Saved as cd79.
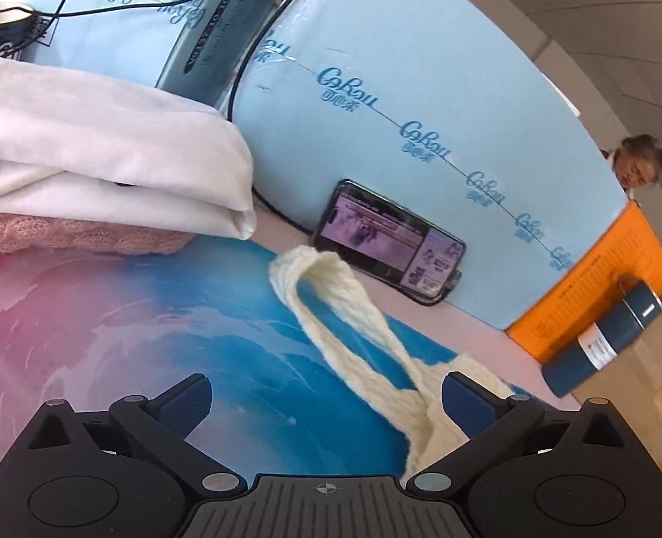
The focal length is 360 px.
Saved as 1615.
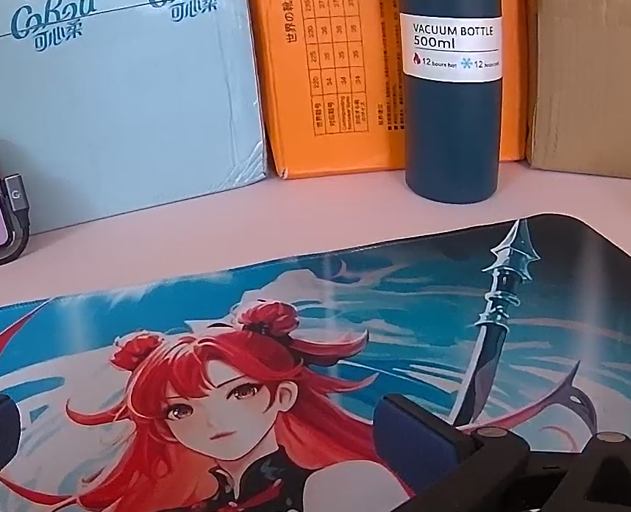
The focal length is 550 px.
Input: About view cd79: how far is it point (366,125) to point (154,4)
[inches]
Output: 8.8
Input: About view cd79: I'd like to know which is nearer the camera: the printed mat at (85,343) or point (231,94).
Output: printed mat at (85,343)
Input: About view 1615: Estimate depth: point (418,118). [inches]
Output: 13.3
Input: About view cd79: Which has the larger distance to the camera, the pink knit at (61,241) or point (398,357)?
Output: point (398,357)
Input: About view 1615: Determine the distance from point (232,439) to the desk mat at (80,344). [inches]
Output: 3.8
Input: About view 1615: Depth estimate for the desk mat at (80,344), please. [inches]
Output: 9.1
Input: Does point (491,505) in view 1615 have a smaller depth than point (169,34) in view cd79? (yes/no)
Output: yes
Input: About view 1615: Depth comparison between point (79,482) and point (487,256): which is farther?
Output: point (487,256)
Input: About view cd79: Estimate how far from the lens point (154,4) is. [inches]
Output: 8.8
